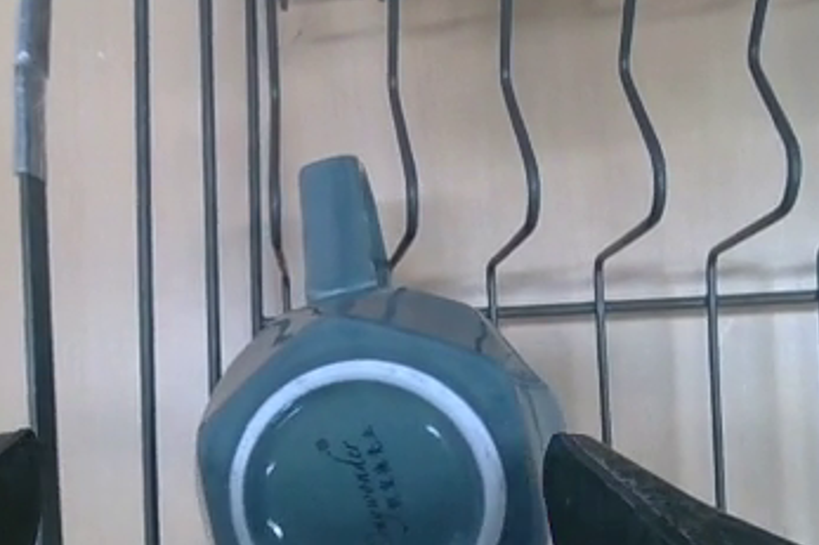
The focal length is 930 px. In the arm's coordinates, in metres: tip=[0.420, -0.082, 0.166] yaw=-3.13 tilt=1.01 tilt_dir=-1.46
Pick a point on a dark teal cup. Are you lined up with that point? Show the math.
Dark teal cup: pixel (369, 510)
Where the gripper would land if lowered vertically: (299, 451)
Offset right in the picture ~ 0.012 m
Offset up in the picture ~ -0.009 m
Picture right, in the arm's axes = (cos(yaw), sin(yaw)) = (cos(-3.13), sin(-3.13)) = (-1.000, -0.012)
Picture up, in the arm's axes = (-sin(yaw), cos(yaw)) = (0.012, -1.000)
Move = offset right * picture right + offset up * picture up = 0.012 * (-1.000, -0.012) + (-0.009) * (0.012, -1.000) = (-0.012, 0.009) m
Goal = tip + move = (0.420, -0.082) + (-0.012, 0.009) = (0.408, -0.073) m
Length of the move = sqrt((-0.012)**2 + 0.009**2) = 0.015 m
Lined up (within 0.02 m)? 0.015 < 0.02, so yes
